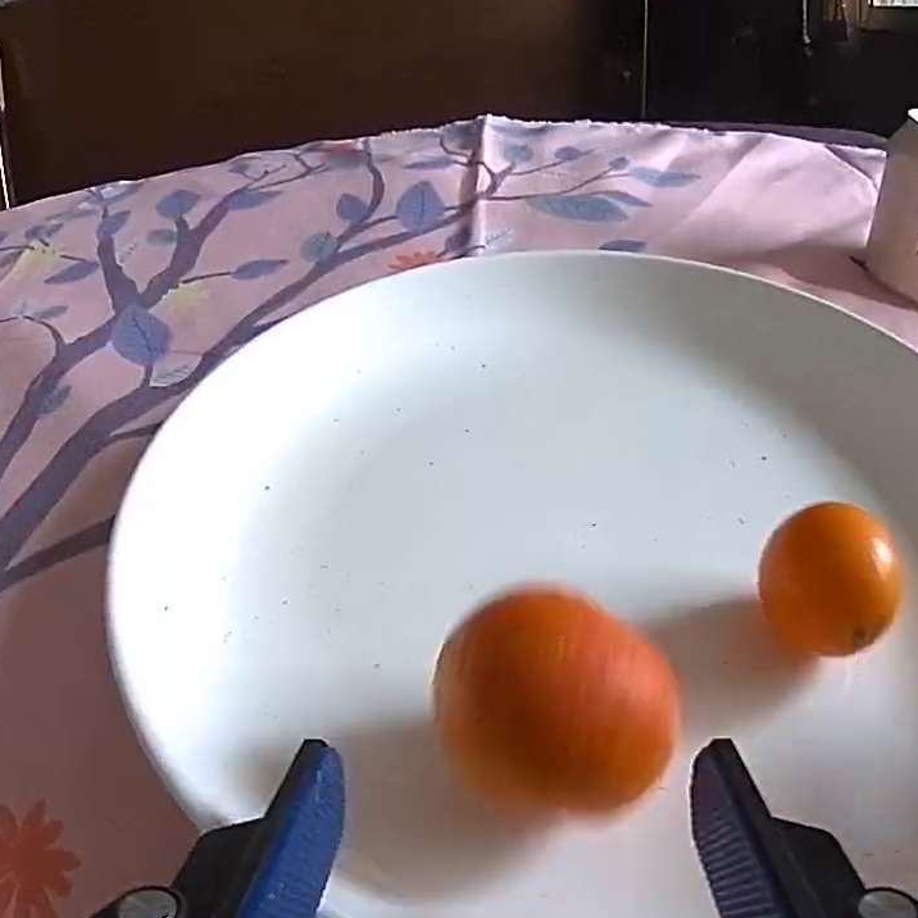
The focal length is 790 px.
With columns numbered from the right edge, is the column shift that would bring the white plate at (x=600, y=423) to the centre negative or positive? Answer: positive
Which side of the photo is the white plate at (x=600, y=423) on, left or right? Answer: right
